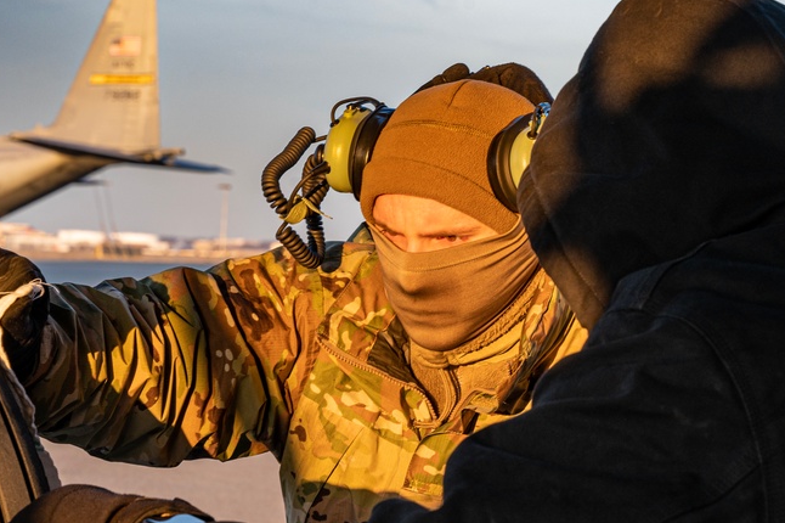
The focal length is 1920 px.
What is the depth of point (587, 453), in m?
1.680
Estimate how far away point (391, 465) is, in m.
2.562
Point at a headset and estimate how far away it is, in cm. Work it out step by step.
Pixel: (354, 158)
Endpoints: (264, 190), (541, 129)
Span in pixels = sqrt((541 - 264)^2 + (190 - 129)^2) = 284 px
True span: about 37.6 cm
Depth = focal length * true span / span in pixels = 1920 * 37.6 / 284 = 254.2 cm
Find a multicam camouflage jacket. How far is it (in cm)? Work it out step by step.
Pixel: (281, 375)
Endpoints: (38, 370), (572, 350)
Span in pixels = sqrt((572 - 38)^2 + (370 - 350)^2) = 534 px
True span: about 71.3 cm
Depth = focal length * true span / span in pixels = 1920 * 71.3 / 534 = 256.4 cm
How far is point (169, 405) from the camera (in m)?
2.508
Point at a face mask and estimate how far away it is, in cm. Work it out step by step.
Pixel: (455, 285)
Endpoints: (390, 303), (536, 262)
Span in pixels = sqrt((536 - 390)^2 + (303 - 262)^2) = 152 px
True span: about 19.7 cm
Depth = focal length * true span / span in pixels = 1920 * 19.7 / 152 = 248.8 cm
